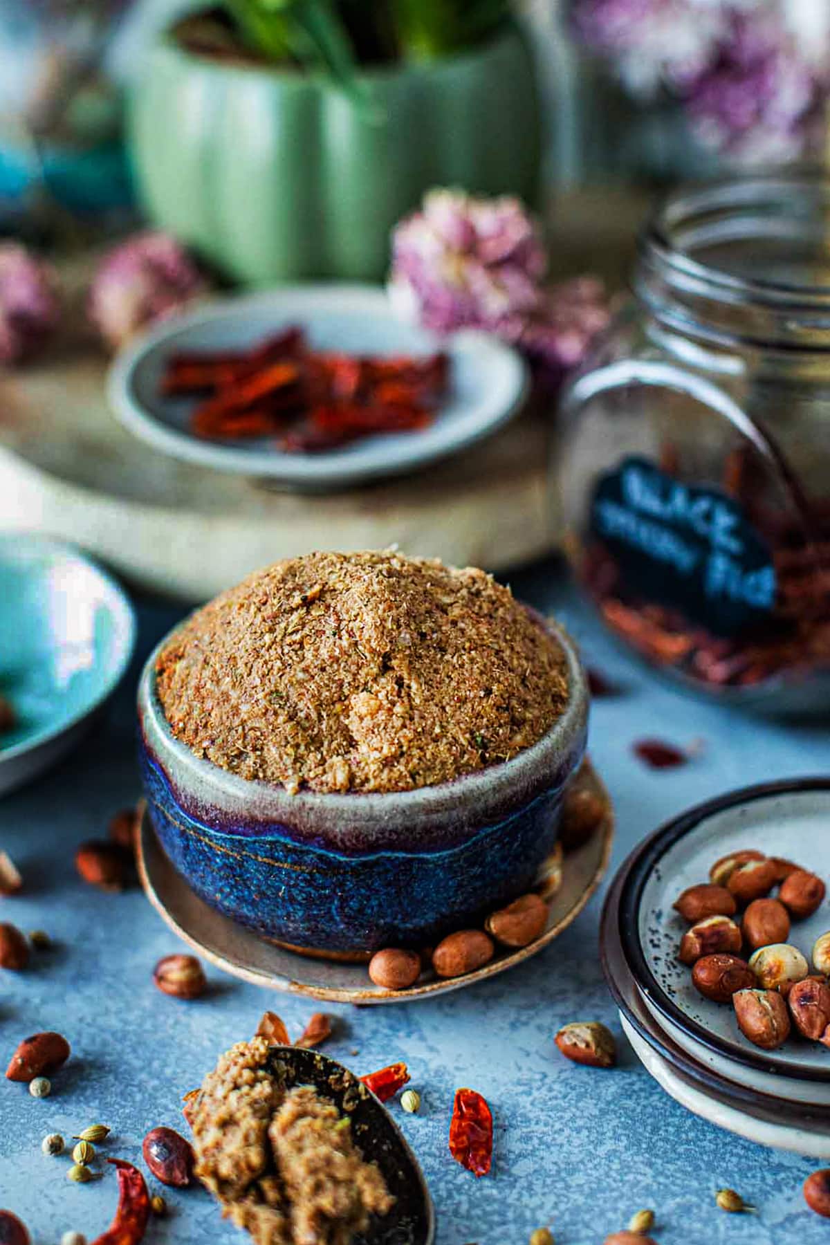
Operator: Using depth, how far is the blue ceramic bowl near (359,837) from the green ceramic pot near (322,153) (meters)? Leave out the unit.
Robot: 0.337
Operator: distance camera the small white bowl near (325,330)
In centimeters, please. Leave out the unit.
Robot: 72.8
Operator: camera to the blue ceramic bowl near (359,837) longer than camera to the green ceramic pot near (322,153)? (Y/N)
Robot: N.
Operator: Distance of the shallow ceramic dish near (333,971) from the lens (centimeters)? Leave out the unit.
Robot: 50.5
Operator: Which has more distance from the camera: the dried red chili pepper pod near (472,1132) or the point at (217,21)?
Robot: point at (217,21)
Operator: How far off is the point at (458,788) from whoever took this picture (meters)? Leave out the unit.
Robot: 0.479
